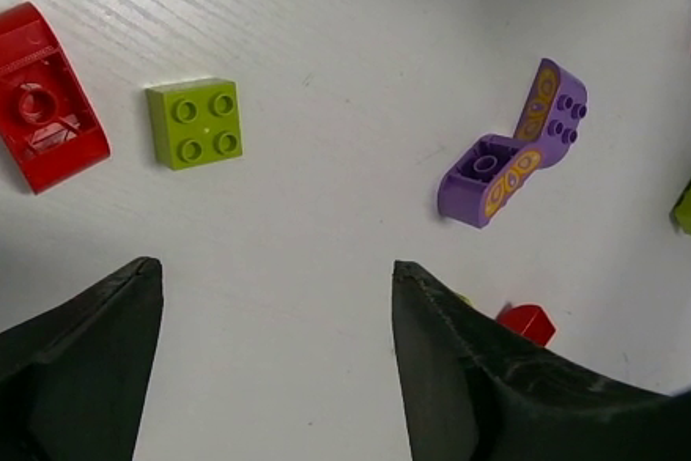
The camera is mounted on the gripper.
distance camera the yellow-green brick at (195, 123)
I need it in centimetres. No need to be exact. Maybe 25 cm.
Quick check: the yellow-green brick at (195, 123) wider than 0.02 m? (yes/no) Yes.
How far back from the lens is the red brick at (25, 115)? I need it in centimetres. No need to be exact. 21 cm.
